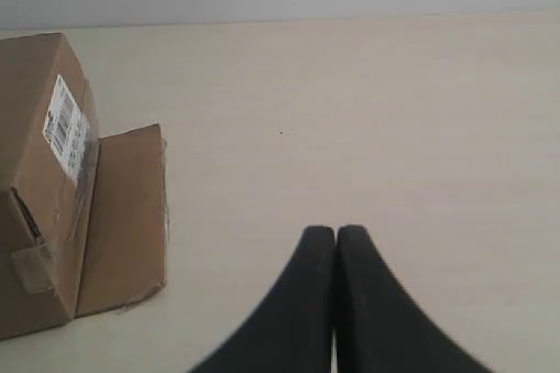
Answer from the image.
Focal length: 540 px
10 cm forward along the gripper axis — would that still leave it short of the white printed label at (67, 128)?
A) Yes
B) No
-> A
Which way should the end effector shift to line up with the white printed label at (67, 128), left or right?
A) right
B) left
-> B
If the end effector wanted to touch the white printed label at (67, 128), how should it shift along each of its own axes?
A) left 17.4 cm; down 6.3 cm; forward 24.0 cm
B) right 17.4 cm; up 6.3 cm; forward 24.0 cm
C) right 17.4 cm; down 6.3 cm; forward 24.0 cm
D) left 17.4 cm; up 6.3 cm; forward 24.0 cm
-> A
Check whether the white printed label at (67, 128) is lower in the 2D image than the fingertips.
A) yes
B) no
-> B
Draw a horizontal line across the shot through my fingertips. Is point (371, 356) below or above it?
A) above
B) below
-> B
